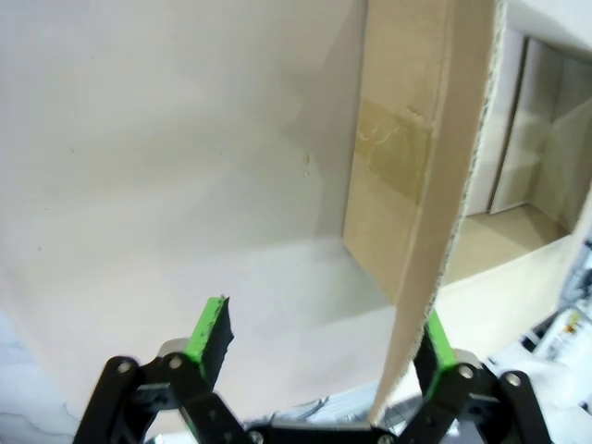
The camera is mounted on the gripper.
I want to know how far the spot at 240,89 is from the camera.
Approximately 232 mm.
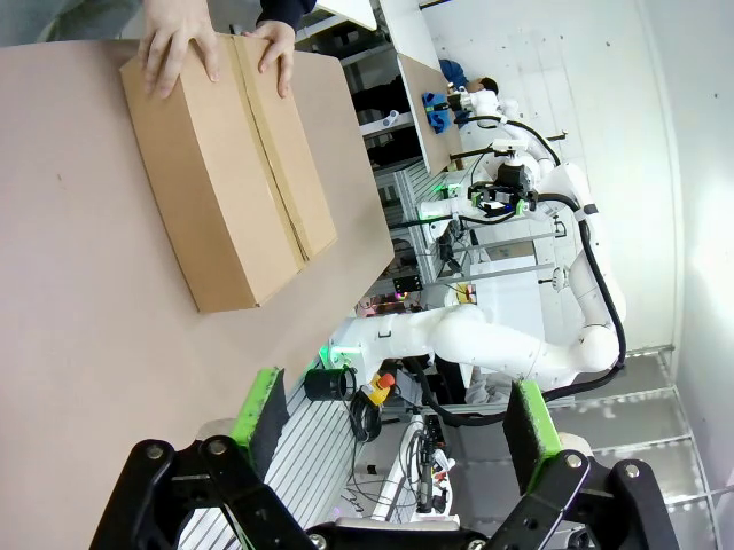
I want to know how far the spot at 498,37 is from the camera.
Approximately 2939 mm.
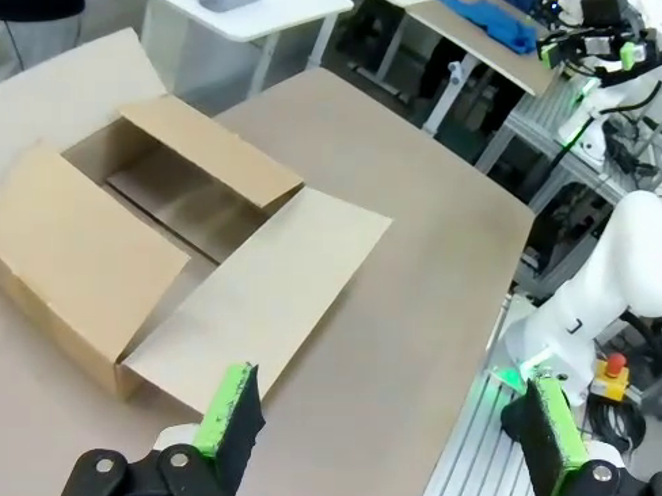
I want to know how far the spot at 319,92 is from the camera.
Approximately 1012 mm.
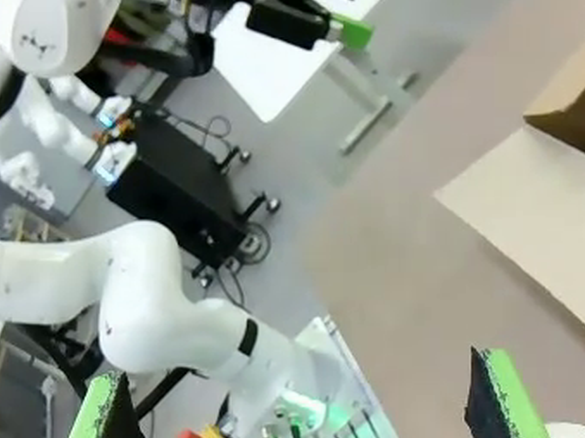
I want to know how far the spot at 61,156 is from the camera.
Approximately 2657 mm.
